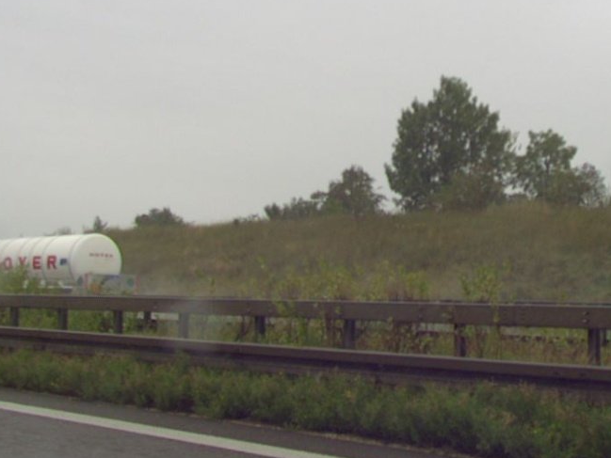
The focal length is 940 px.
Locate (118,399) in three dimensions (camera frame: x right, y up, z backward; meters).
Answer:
(-2.13, -1.90, -10.86)

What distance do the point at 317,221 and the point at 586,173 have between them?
18357 millimetres

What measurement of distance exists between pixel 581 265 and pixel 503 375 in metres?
30.5

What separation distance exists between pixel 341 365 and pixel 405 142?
56565 mm

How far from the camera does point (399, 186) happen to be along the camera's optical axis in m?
64.2

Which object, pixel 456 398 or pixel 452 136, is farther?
pixel 452 136

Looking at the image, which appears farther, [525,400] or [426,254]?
[426,254]

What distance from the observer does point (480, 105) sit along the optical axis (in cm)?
6406

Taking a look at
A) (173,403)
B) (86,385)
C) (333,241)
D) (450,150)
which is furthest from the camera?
(450,150)

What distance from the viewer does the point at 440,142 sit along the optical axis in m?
63.8

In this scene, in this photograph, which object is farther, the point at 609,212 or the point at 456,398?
the point at 609,212

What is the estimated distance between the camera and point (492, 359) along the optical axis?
26.3 feet

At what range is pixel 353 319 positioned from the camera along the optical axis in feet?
29.9

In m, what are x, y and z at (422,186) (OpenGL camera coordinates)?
(7.97, 2.80, -63.11)

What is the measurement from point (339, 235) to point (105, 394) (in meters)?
40.1

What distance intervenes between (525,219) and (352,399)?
121ft

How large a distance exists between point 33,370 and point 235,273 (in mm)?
37882

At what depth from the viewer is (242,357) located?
9.94 meters

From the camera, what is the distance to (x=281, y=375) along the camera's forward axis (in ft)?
31.1

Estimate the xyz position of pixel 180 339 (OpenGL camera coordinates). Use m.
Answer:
(-1.56, -1.37, -12.02)

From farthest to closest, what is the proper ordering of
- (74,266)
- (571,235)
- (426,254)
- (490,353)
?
1. (426,254)
2. (571,235)
3. (74,266)
4. (490,353)

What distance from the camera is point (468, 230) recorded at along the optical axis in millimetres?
44716

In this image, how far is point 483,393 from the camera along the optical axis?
7.55 meters
